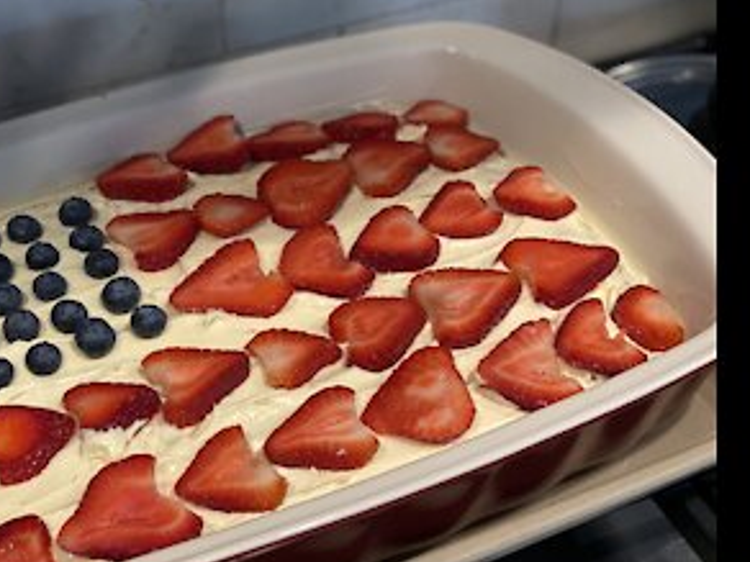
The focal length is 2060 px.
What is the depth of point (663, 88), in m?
0.85
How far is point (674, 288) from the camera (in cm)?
70.7
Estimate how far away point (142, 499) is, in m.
0.63
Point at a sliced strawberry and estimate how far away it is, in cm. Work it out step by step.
Position in the image: (127, 514)
Opposite edges: (57, 532), (181, 504)
Apparent size = sqrt((181 - 57)^2 + (532 - 504)^2) = 127 px
True size: about 3.9 cm
Distance = focal length * true size / apparent size = 2060 * 3.9 / 127 = 63.3 cm
